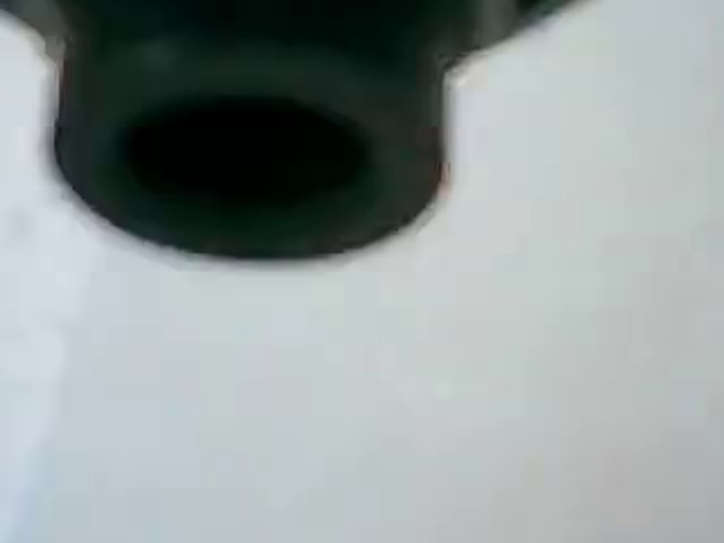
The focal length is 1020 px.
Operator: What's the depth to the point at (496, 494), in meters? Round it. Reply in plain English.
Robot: From the lens, the point at (496, 494) is about 0.26 meters away.
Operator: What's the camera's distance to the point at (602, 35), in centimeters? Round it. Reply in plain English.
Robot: Along the camera's viewing axis, the point at (602, 35) is 27 centimeters out.
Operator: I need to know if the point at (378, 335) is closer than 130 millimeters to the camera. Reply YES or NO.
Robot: NO
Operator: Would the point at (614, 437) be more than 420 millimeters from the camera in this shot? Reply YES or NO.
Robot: NO
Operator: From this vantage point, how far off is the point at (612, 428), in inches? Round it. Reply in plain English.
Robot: The depth of the point at (612, 428) is 10 inches.
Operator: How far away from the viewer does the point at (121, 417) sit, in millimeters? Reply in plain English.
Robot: The point at (121, 417) lies at roughly 264 millimeters from the camera.
